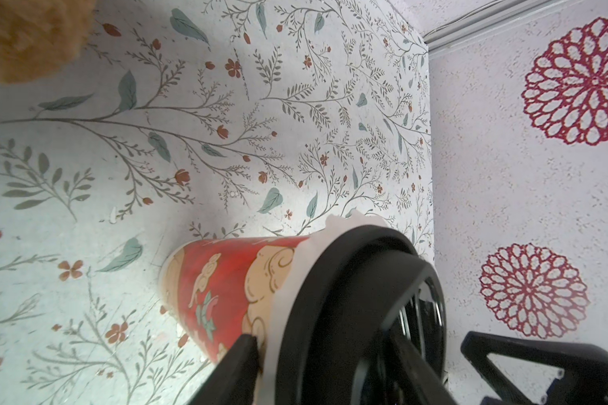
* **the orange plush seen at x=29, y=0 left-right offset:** Left: 122 millimeters.
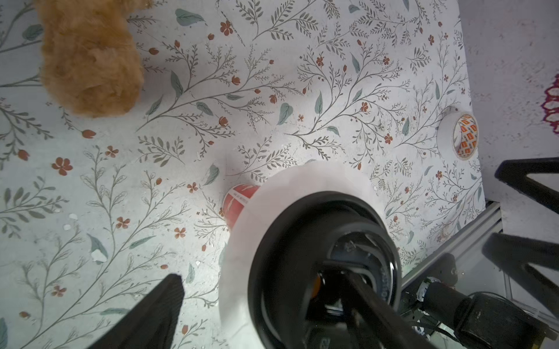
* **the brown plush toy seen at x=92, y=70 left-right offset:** Left: 135 millimeters.
